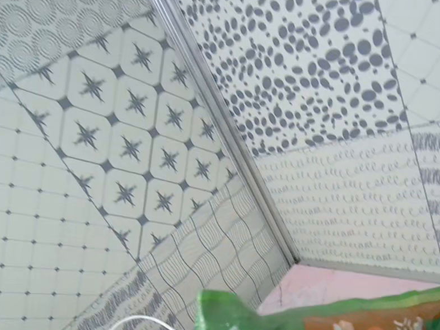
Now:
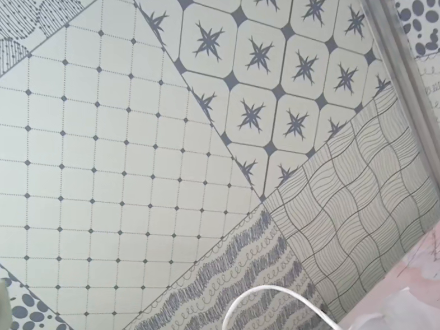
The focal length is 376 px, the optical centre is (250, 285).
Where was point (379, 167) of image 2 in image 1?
[234, 236]
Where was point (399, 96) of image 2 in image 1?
[245, 183]
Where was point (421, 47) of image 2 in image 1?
[255, 151]
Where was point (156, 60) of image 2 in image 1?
[39, 147]
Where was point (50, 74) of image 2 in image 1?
out of view
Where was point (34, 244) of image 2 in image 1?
out of view
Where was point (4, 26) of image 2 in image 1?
out of view
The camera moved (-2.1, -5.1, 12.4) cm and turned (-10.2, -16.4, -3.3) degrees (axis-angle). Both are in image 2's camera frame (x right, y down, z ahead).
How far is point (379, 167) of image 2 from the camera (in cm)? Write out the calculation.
Match in image 1: (234, 236)
Lens distortion: small, but non-square pixels can throw off triangulation
Estimated depth ≈ 71.3 cm
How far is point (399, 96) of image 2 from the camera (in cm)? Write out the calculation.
Match in image 1: (245, 183)
Lens distortion: small, but non-square pixels can throw off triangulation
Estimated depth ≈ 68.8 cm
